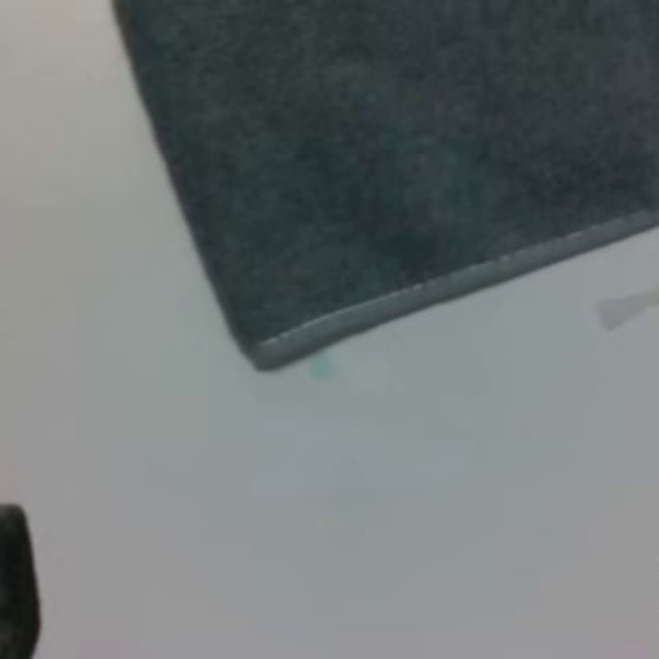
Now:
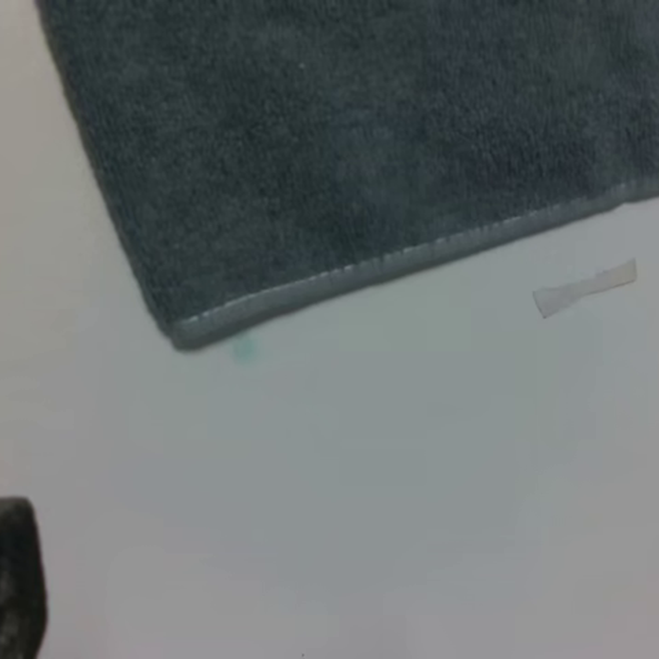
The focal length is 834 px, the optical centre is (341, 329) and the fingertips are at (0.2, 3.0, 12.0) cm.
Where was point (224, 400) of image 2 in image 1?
[302, 416]
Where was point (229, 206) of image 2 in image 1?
[305, 233]
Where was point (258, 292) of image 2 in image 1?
[333, 313]
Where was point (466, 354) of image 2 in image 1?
[532, 368]
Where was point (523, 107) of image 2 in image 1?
[583, 126]
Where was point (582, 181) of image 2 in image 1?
[642, 195]
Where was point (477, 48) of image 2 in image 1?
[536, 72]
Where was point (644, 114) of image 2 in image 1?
out of view
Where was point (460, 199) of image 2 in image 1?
[523, 217]
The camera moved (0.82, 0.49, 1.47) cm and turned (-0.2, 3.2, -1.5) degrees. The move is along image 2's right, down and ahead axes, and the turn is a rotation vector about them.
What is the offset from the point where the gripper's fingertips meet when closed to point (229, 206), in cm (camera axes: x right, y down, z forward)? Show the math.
In image 1: (305, 233)
Lens distortion: small
Corrected for the turn = (305, 233) rotated by (0.2, -3.2, 1.5) degrees = (261, 228)
Shift in x = 261 − 229 = 32 px
Pixels from centre = 261 − 341 = -80 px
Depth = (focal length × move right − pixels from centre × move ahead) ÷ shift = (834 × 0.82 − (-80) × 1.47) ÷ 32 = (683.88 − (-117.6)) ÷ 32 = 801.48 ÷ 32 = 25.0 cm
Right of the camera = (x − centre x) × depth ÷ focal length = (229 − 341) × 25.0 ÷ 834 = -3.4 cm
Down from the camera = (y − centre y) × depth ÷ focal length = (206 − 329) × 25.0 ÷ 834 = -3.7 cm
Offset = (right, down, depth) − fingertips = (-3.4, -3.7, 25.0) − (0.2, 3.0, 12.0) = (-3.6, -6.7, 13.0) cm
Would closing now pinch that exact spot? no
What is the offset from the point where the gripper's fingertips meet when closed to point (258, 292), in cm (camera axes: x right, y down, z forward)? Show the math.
In image 1: (333, 313)
Lens distortion: small
Corrected for the turn = (333, 313) rotated by (0.2, -3.2, 1.5) degrees = (287, 309)
Shift in x = 287 − 258 = 29 px
Pixels from centre = 287 − 341 = -54 px
Depth = (focal length × move right − pixels from centre × move ahead) ÷ shift = (834 × 0.82 − (-54) × 1.47) ÷ 29 = (683.88 − (-79.38)) ÷ 29 = 763.26 ÷ 29 = 26.3 cm
Right of the camera = (x − centre x) × depth ÷ focal length = (258 − 341) × 26.3 ÷ 834 = -2.6 cm
Down from the camera = (y − centre y) × depth ÷ focal length = (292 − 329) × 26.3 ÷ 834 = -1.2 cm
Offset = (right, down, depth) − fingertips = (-2.6, -1.2, 26.3) − (0.2, 3.0, 12.0) = (-2.8, -4.2, 14.3) cm
Would closing now pinch that exact spot? no
